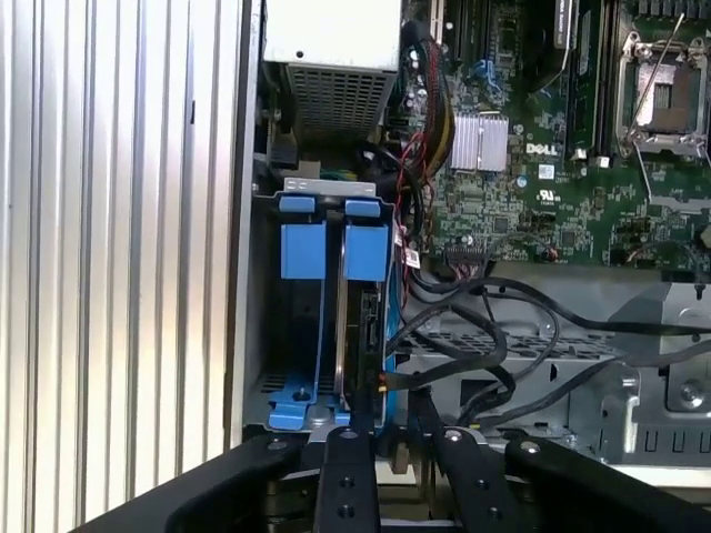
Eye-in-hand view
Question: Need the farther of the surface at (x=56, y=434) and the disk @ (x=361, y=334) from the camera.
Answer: surface at (x=56, y=434)

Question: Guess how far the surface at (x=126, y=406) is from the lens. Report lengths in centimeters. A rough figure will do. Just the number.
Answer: 35

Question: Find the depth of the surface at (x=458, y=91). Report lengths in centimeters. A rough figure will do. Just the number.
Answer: 35

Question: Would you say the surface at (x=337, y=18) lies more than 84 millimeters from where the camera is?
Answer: yep

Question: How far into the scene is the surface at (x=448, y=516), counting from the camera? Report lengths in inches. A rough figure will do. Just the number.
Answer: 3

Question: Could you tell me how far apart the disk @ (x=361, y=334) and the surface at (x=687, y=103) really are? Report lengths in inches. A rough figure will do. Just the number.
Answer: 14

